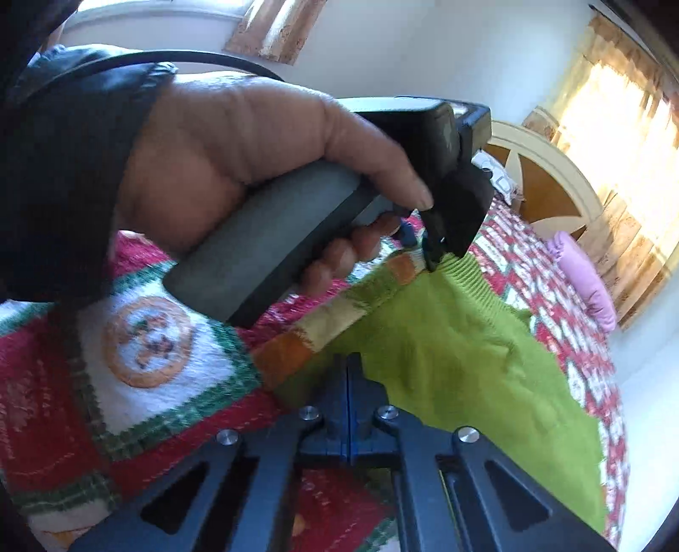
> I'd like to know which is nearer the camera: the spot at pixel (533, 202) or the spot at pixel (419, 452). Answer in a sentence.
Depth-wise, of the spot at pixel (533, 202) and the spot at pixel (419, 452), the nearer is the spot at pixel (419, 452).
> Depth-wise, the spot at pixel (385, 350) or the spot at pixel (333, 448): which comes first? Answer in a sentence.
Out of the spot at pixel (385, 350) and the spot at pixel (333, 448), closest to the camera is the spot at pixel (333, 448).
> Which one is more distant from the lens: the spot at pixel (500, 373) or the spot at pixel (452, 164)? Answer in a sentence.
Of the spot at pixel (500, 373) and the spot at pixel (452, 164), the more remote from the camera is the spot at pixel (500, 373).
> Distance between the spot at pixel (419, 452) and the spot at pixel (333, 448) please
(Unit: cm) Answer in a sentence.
As the crow flies, the spot at pixel (419, 452) to the spot at pixel (333, 448) is 2.6 centimeters.
